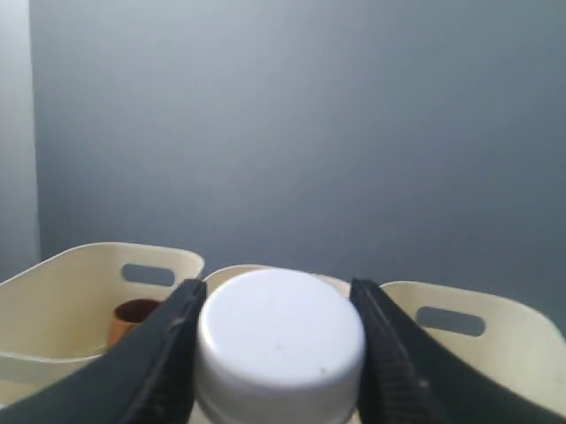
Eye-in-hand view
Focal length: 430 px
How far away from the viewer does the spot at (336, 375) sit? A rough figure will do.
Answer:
7 cm
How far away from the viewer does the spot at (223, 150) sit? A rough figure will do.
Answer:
87 cm
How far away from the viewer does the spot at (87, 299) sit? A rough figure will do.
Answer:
56 cm
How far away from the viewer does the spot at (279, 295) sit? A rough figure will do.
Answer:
10 cm
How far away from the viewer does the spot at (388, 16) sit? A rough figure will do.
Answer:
74 cm
